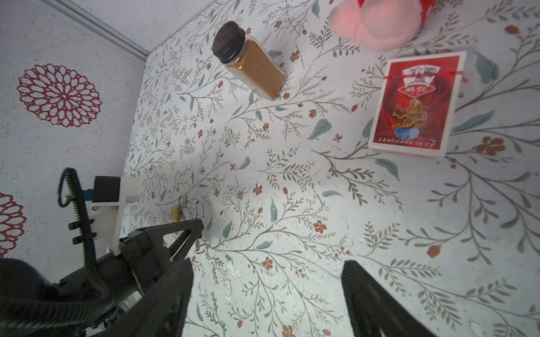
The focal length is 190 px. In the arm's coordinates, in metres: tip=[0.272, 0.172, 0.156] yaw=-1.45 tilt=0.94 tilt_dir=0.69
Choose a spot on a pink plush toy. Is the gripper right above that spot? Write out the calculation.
Pink plush toy: at (381, 25)
Where the gripper would land: (345, 244)
Error right in the image ≈ 0.069 m
Error up in the image ≈ 0.176 m
Image right, in the arm's axes = (cos(yaw), sin(yaw)) = (cos(-1.45), sin(-1.45)) = (0.121, -0.993)
Image up, in the arm's axes = (-sin(yaw), cos(yaw)) = (0.993, 0.121)
Move = error right × image right + error up × image up = 0.069 × (0.121, -0.993) + 0.176 × (0.993, 0.121) = (0.183, -0.047) m
New position = tip + move = (0.272, 0.172) + (0.183, -0.047) = (0.455, 0.125) m
Distance to move = √(0.183² + (-0.047)²) = 0.189 m
Lined up (within 0.02 m)? 0.189 ≥ 0.02, so no
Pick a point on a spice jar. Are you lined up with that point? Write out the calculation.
Spice jar: at (237, 49)
Where the gripper would land: (345, 244)
Error right in the image ≈ -0.069 m
Error up in the image ≈ 0.202 m
Image right, in the arm's axes = (cos(yaw), sin(yaw)) = (cos(-1.45), sin(-1.45)) = (0.121, -0.993)
Image up, in the arm's axes = (-sin(yaw), cos(yaw)) = (0.993, 0.121)
Move = error right × image right + error up × image up = -0.069 × (0.121, -0.993) + 0.202 × (0.993, 0.121) = (0.192, 0.093) m
New position = tip + move = (0.272, 0.172) + (0.192, 0.093) = (0.464, 0.265) m
Distance to move = √(0.192² + 0.093²) = 0.213 m
Lined up (within 0.02 m)? 0.213 ≥ 0.02, so no
